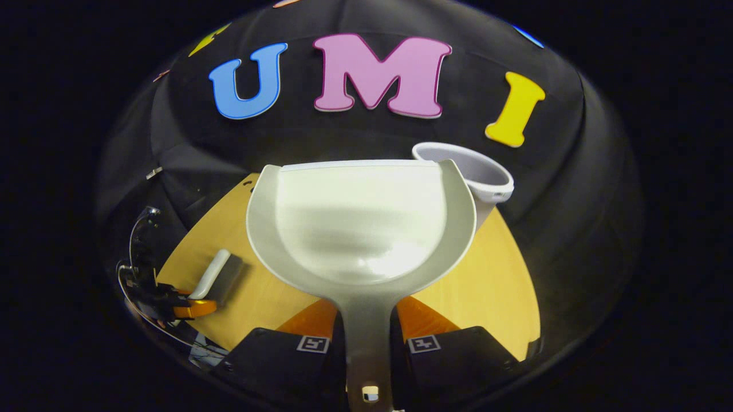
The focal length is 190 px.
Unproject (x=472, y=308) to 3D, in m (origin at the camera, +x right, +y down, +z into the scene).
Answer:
(0.239, 0.255, 0.311)

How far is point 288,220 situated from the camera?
0.536ft

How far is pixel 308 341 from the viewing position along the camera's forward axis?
63 mm

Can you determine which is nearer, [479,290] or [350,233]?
[350,233]

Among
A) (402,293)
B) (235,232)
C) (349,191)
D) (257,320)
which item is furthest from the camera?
(235,232)

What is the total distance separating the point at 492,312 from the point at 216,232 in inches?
30.32

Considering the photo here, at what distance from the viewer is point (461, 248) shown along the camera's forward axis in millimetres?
123

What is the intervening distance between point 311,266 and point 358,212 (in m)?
0.069

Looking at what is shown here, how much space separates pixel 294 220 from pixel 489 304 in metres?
0.466

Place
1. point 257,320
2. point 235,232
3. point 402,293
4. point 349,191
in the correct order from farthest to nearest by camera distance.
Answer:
point 235,232 > point 257,320 > point 349,191 > point 402,293

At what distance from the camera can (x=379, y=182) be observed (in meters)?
0.170

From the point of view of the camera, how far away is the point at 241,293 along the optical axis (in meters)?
0.295

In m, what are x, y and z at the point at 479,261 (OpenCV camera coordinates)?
(0.292, 0.151, 0.400)

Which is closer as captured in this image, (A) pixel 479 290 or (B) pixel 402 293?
(B) pixel 402 293

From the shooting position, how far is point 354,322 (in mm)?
93

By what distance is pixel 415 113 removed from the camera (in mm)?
351

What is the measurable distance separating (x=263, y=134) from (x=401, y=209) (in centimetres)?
48.1

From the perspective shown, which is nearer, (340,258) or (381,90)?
(340,258)

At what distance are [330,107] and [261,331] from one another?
0.460m

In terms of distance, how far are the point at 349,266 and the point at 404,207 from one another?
0.077 meters

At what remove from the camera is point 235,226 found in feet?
1.334

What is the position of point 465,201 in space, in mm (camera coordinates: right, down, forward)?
(86, -9, 145)

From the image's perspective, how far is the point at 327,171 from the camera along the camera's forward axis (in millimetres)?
173
